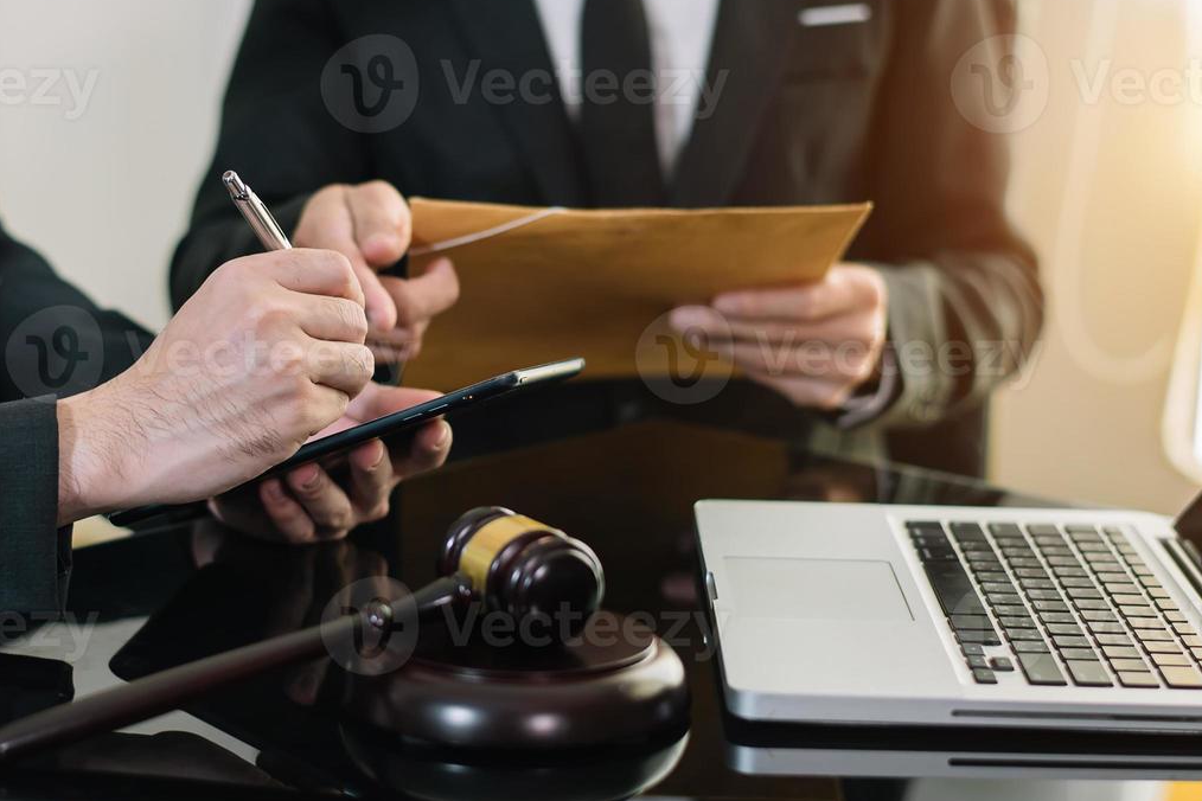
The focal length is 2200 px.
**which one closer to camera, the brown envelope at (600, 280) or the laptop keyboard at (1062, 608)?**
The laptop keyboard

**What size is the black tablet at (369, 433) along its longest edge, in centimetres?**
About 22.1 centimetres

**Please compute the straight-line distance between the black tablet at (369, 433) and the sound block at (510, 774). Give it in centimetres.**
About 20.9 centimetres

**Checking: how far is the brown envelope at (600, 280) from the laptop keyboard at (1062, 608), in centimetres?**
About 36.3 centimetres

